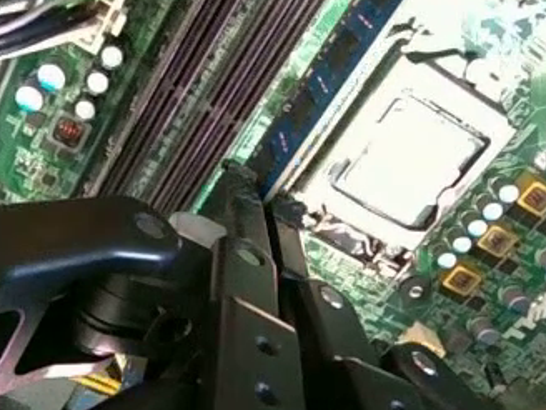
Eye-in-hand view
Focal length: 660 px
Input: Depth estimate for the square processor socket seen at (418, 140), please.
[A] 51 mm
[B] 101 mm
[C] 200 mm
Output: C
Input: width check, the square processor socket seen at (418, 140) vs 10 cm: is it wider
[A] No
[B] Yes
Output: A
